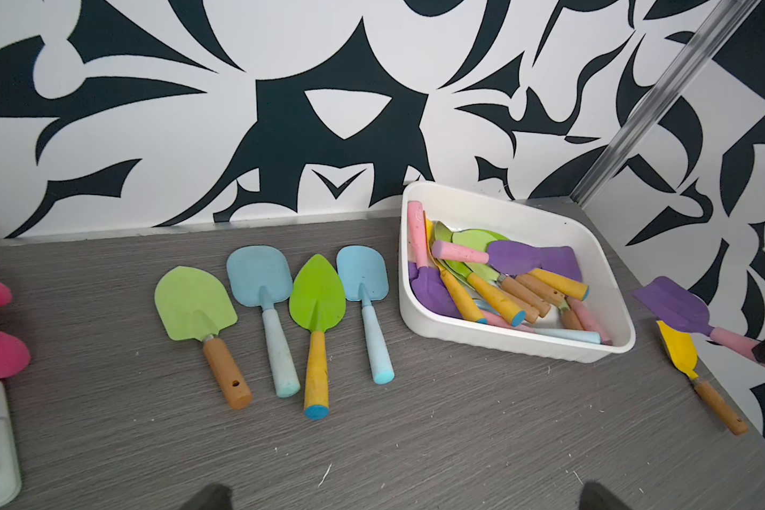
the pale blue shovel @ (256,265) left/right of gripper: Left
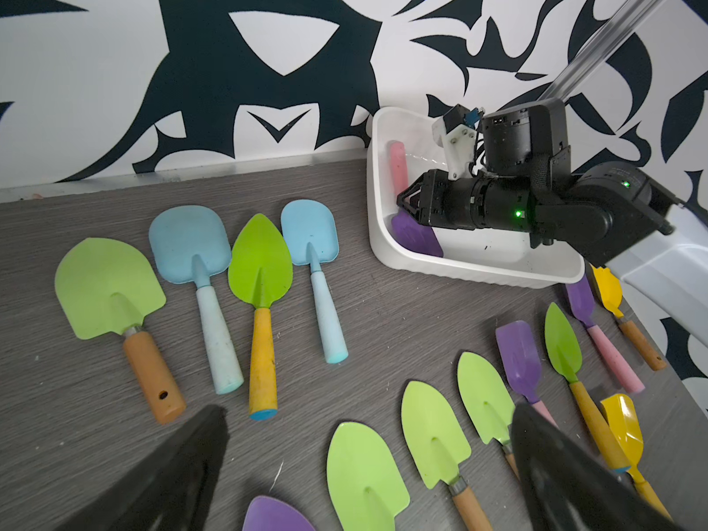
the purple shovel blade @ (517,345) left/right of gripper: Right
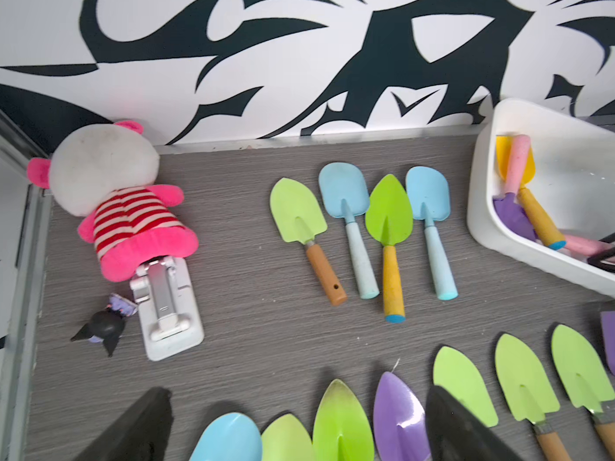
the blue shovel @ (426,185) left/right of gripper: Right
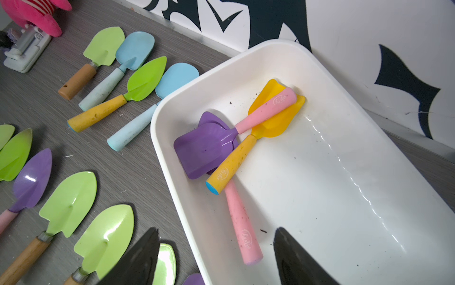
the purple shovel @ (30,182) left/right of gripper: Left
